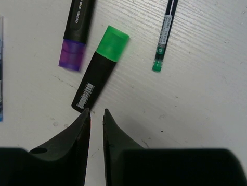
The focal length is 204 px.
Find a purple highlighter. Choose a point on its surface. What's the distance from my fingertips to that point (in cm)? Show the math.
Where the fingertips would meet: pixel (96, 113), depth ~ 14.9 cm
Purple highlighter: pixel (78, 22), depth ~ 22.4 cm
Forward = object depth - fingertip depth = 22.4 - 14.9 = 7.5 cm
Right of the fingertips ~ -2.3 cm
Down from the fingertips ~ -9.1 cm
Straight-line distance = sqrt(forward**2 + right**2 + down**2) = sqrt(7.5**2 + (-2.3)**2 + (-9.1)**2) = 12.0 cm
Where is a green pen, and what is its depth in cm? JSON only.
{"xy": [170, 19], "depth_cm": 20.8}
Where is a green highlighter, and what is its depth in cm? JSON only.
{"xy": [100, 74], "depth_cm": 22.9}
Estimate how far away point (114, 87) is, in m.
0.24
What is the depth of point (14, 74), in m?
0.27
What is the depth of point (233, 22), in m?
0.20
